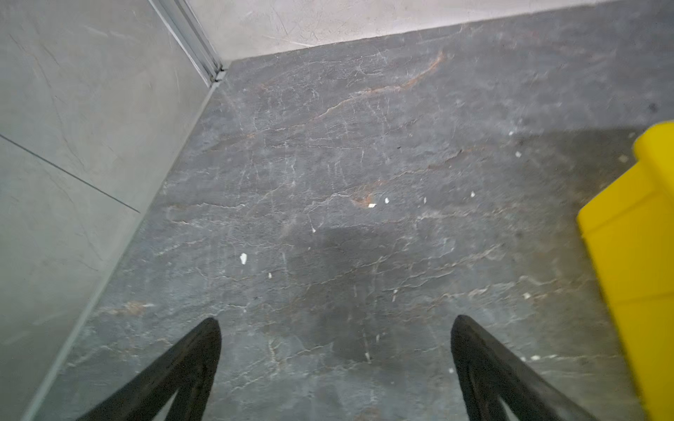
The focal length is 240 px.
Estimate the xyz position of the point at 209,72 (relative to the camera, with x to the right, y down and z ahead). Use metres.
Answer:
(-0.248, -0.235, 0.461)

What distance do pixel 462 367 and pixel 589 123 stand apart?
0.253 metres

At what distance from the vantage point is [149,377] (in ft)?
0.213

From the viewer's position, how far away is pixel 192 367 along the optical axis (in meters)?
0.080

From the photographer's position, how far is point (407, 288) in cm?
18.1

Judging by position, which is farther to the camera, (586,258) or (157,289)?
(157,289)

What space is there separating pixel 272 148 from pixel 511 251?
10.14 inches

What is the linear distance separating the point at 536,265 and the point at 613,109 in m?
0.169

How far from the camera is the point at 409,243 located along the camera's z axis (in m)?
0.197

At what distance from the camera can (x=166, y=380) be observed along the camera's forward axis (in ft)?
0.222

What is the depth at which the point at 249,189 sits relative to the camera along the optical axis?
0.873ft

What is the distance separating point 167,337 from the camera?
0.204 meters

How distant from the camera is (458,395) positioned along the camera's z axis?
14.5 centimetres

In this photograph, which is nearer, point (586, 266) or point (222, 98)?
point (586, 266)

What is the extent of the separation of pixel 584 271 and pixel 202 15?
558 millimetres

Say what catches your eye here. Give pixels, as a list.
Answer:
- bin [634,255]

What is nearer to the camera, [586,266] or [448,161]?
[586,266]

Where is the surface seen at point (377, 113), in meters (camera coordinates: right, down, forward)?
(0.048, -0.097, 0.279)
